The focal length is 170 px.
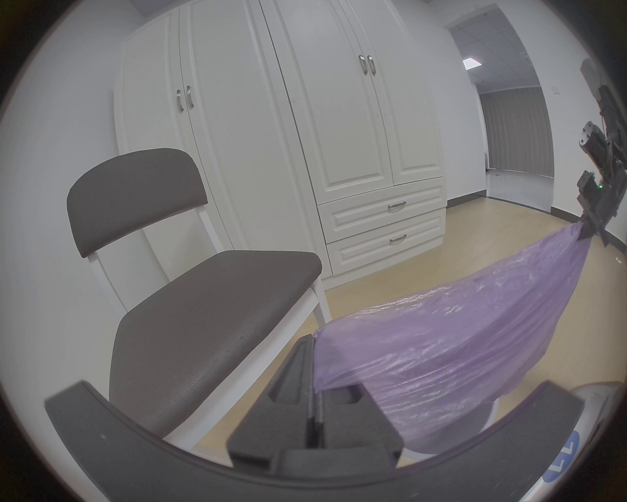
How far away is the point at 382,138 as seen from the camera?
2.128 ft

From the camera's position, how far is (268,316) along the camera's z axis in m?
0.191

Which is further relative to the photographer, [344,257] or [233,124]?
[344,257]

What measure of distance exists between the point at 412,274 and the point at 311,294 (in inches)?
29.12

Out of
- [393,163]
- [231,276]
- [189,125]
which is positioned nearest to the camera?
[231,276]

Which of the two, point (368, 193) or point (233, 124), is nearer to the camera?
point (233, 124)

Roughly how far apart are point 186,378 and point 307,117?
0.800 m

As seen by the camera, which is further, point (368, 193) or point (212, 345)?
point (368, 193)

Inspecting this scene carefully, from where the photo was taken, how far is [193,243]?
0.648 metres

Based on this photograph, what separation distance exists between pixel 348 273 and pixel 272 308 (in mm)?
734

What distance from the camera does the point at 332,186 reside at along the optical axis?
692 millimetres

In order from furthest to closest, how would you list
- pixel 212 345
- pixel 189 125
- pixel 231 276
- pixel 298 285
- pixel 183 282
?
pixel 189 125 → pixel 183 282 → pixel 231 276 → pixel 298 285 → pixel 212 345

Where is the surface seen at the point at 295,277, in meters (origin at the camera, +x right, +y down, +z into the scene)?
(-0.025, 0.037, 0.243)

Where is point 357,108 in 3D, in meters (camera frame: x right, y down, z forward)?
(0.191, -0.613, 0.580)

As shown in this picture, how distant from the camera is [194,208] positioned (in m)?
0.443

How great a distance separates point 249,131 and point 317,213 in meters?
0.437

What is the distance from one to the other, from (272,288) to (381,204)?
71.0 centimetres

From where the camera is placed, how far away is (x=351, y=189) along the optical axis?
0.707 meters

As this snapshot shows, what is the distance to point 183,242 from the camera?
2.076 feet

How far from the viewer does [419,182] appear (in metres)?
0.757

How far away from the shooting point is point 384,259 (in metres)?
0.903

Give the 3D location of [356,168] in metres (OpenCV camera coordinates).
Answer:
(0.191, -0.363, 0.681)

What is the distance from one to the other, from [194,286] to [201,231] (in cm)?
44.9
